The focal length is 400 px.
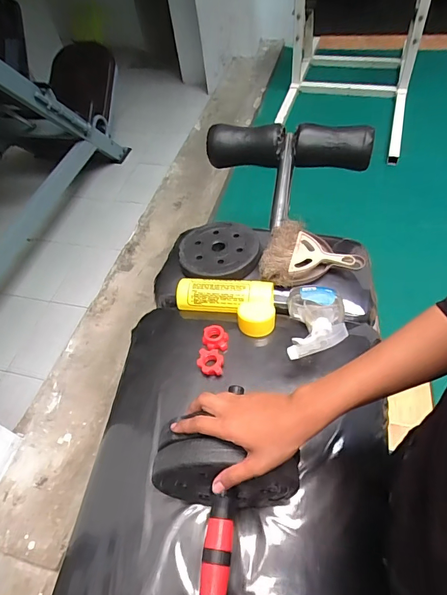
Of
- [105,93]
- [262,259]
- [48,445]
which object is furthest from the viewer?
[105,93]

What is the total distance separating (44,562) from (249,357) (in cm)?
86.6

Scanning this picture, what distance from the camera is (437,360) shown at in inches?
14.77

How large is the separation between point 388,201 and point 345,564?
1.548 metres

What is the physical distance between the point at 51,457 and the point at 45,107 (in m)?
1.565

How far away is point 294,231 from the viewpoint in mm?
815

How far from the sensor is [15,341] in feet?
6.047

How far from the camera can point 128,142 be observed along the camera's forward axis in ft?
8.481

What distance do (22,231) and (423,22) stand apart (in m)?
2.133

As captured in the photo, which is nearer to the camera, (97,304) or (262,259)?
(262,259)

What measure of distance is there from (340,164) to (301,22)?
1.279m

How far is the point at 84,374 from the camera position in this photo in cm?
132.5

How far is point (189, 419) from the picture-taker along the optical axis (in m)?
0.434

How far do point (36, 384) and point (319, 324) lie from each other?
1.458m

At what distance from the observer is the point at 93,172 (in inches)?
92.68

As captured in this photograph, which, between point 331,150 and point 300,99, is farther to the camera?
point 300,99

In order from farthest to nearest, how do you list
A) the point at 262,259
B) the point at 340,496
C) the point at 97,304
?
the point at 97,304
the point at 262,259
the point at 340,496

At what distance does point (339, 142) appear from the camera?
43.49 inches

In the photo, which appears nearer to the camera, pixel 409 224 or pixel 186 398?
pixel 186 398

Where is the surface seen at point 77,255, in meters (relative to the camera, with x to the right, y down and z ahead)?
(-0.747, -0.215, 2.022)

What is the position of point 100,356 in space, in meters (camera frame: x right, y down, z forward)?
(-0.427, 0.204, 1.373)

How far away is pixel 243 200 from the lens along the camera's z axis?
1.616 m

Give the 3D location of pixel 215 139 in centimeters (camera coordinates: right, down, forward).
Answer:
(-2.6, -48.3, 120.8)
